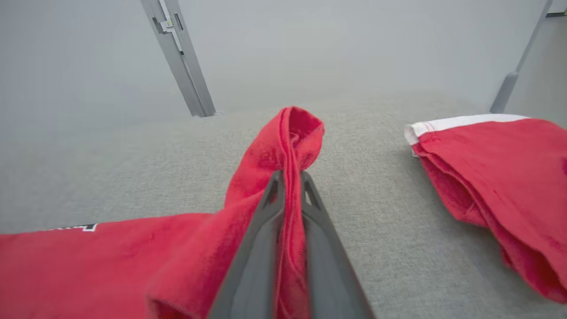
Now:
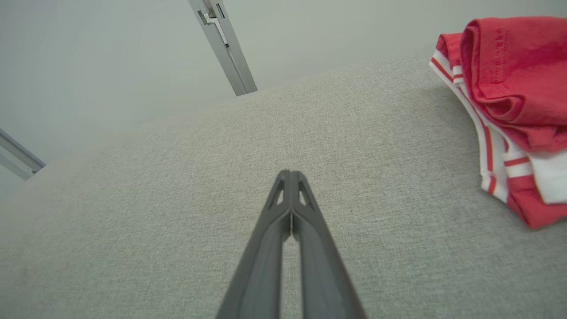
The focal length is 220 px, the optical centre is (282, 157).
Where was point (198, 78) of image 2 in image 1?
[147, 87]
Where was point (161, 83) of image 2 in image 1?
[101, 86]
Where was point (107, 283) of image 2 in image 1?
out of view
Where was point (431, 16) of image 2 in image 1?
[389, 61]
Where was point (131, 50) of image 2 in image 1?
[68, 46]
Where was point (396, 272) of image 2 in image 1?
out of view
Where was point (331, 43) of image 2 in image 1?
[294, 72]
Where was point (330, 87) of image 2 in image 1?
hidden
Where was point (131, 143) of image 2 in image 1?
[39, 164]
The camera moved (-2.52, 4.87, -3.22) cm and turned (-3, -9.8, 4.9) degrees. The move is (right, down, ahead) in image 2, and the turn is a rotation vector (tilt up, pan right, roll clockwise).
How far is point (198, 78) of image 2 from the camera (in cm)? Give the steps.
Same point in image 1: (147, 87)
Lens distortion: small
Corrected for the turn = (147, 87) rotated by (3, 9.8, -4.9) degrees = (187, 90)
Parallax in y = 90 - 78 = 12 px
Pixels from centre = 90 - 157 = -67 px
Depth = (focal length × move down - pixels from centre × move ahead) / parallax = (220 × 4.87 - (-67) × (-3.22)) / 12 = (1071.4 - 215.74) / 12 = 855.66 / 12 = 71.3 cm
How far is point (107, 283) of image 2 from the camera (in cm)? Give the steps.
Same point in image 1: out of view, so can't triangulate
Estimated depth ≈ 19.3 cm
